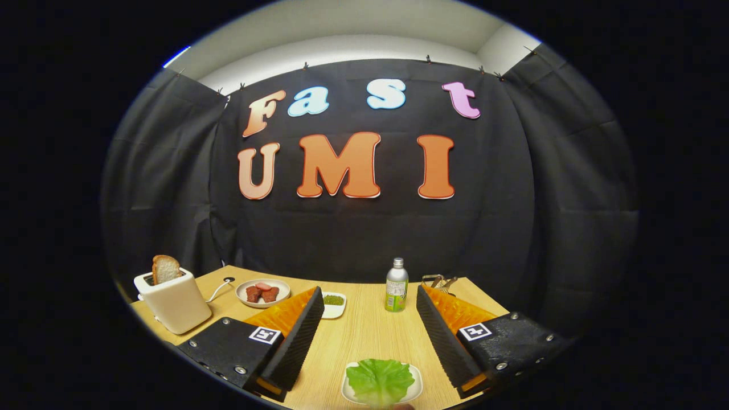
I want to know how far point (351, 202) is from the camera. Measure in metres.
Answer:
Approximately 0.777 m.
In three-dimensional space, how far apart are point (351, 202) and point (371, 142)? Measure in metres.
Answer:
Approximately 0.310 m.
From the camera's viewpoint, is point (472, 169) closer in than point (381, 306)? Yes or no?
Answer:
No.
